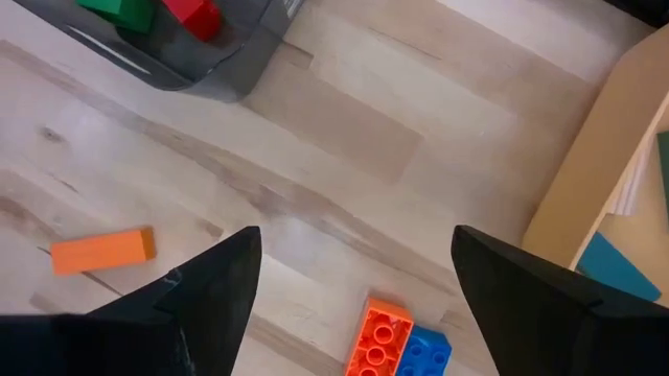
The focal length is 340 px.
What's the depth to pixel 324,120?
a. 47cm
b. 25cm
b. 25cm

What's the depth to pixel 648,258?
a. 24cm
b. 43cm
a. 24cm

What's the depth to pixel 604,164?
a. 5cm
b. 18cm
c. 8cm
d. 12cm
b. 18cm

What's the depth to pixel 326,167?
a. 25cm
b. 64cm
c. 40cm
a. 25cm

What's the depth to pixel 643,88?
a. 18cm
b. 9cm
a. 18cm

What's the depth to pixel 300,256?
a. 3cm
b. 12cm
c. 25cm
d. 6cm
c. 25cm

depth from camera for pixel 402,332
a. 49cm
b. 23cm
b. 23cm

